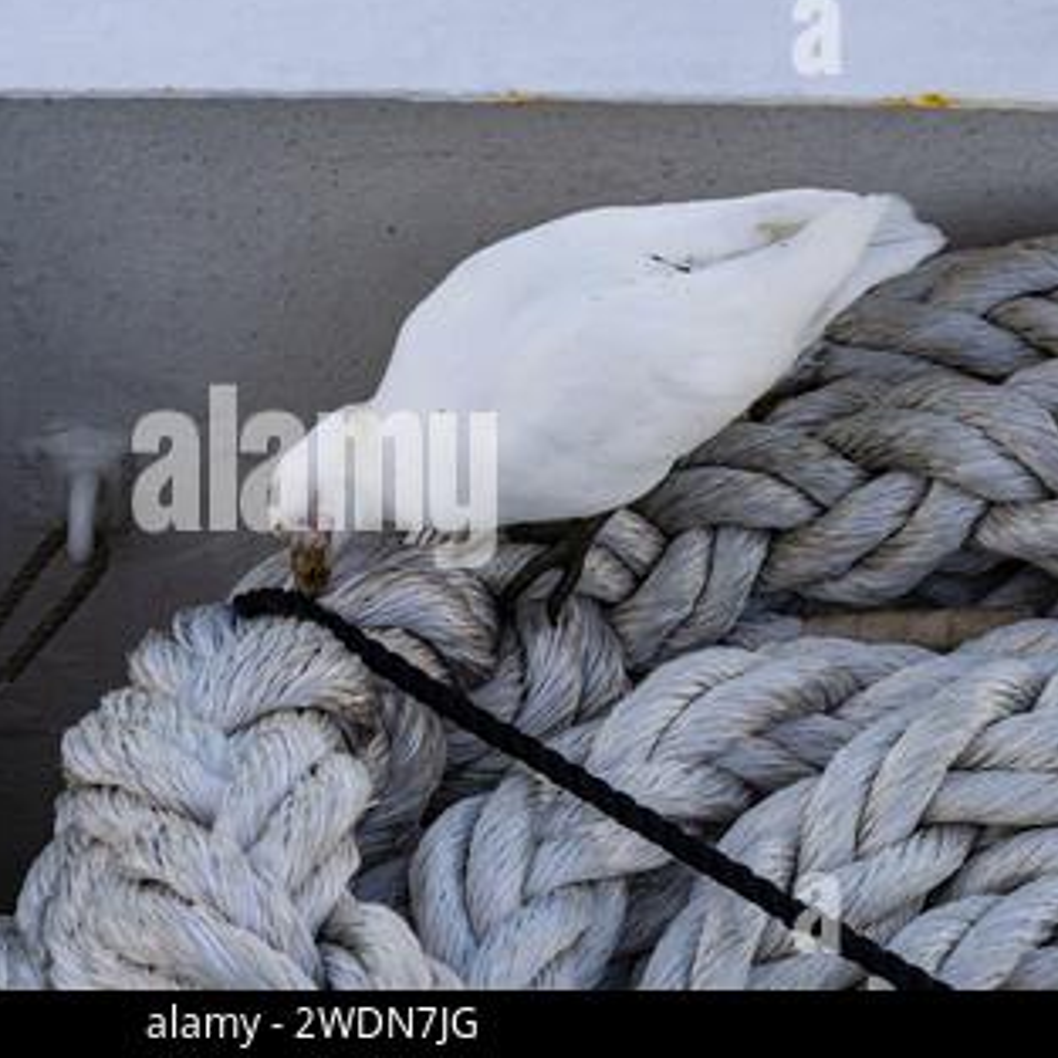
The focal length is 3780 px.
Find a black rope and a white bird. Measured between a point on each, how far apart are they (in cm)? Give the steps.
Black rope: pixel (586, 785), depth ≈ 185.2 cm
White bird: pixel (606, 353), depth ≈ 193.2 cm
Gap across the image ≈ 21.6 cm
Depth gap = 193.2 - 185.2 = 8.0 cm
Distance = √(gap across the image² + depth gap²) = √(21.6² + 8.0²) = 23.0 cm
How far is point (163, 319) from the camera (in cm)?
217.5
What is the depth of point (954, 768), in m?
1.858
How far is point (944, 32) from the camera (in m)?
2.065
